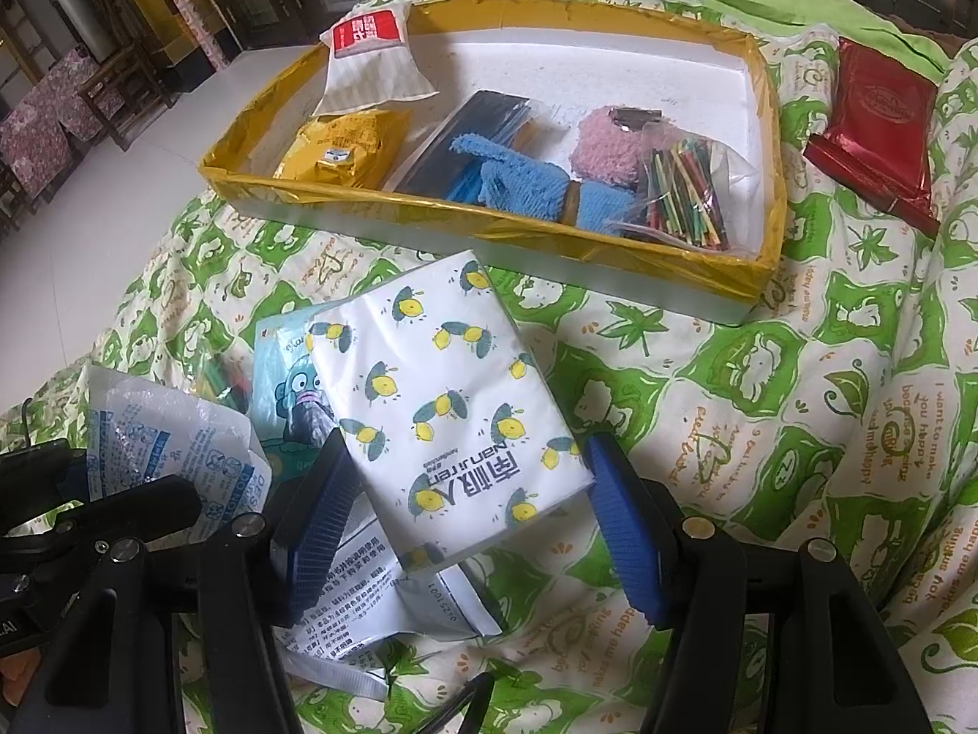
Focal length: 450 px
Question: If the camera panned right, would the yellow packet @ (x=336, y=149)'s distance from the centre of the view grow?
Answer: yes

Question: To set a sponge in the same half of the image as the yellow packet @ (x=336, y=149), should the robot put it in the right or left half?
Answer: left

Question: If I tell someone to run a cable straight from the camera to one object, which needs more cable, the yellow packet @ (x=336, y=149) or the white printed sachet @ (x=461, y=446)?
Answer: the yellow packet

